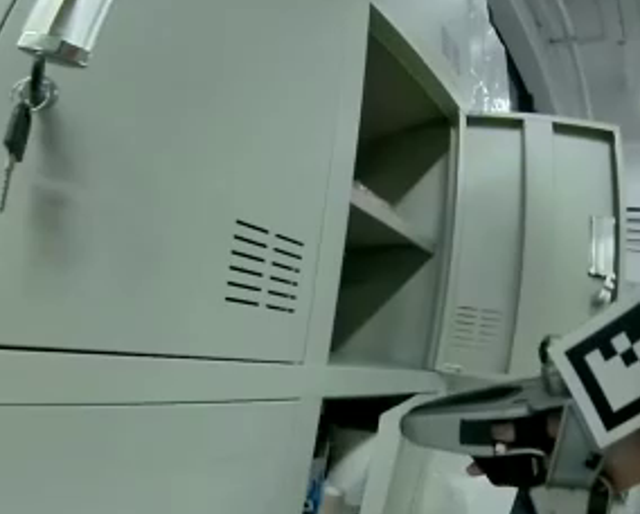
Operator: is the surface at (449,280) closer than 90 cm to the camera
Write 1 for yes and 0 for no.
Robot: 1
Operator: is the surface at (499,278) closer than 20 cm to the camera
Write 1 for yes and 0 for no.
Robot: 0
Operator: is the surface at (147,343) closer than 30 cm to the camera
Write 1 for yes and 0 for no.
Robot: 1
Operator: is the surface at (183,499) closer than 10 cm to the camera
Write 1 for yes and 0 for no.
Robot: 0
Operator: is the surface at (210,253) closer than 30 cm to the camera
Write 1 for yes and 0 for no.
Robot: 1
Operator: is the surface at (235,355) closer than 60 cm to the camera
Write 1 for yes and 0 for no.
Robot: 1
Operator: Please report the distance between the lens and the surface at (314,201).
Robot: 30.2 cm
Operator: The surface at (499,278) to the surface at (210,253), how far?
Robot: 43.0 cm
